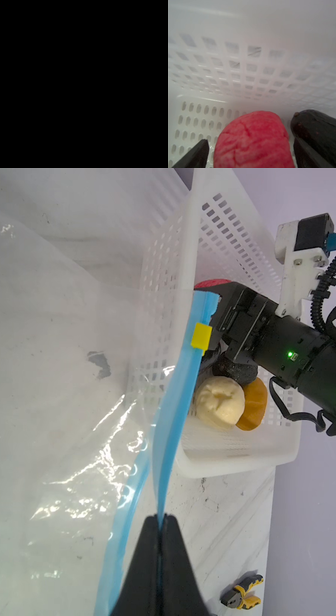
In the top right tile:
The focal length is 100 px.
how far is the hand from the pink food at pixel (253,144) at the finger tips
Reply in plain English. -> Straight-line range from the fingertips to the pink food at pixel (253,144): 4 cm.
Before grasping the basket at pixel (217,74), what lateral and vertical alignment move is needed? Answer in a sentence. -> Getting the TCP in line with the basket at pixel (217,74) takes 2 cm to the left and 6 cm up.
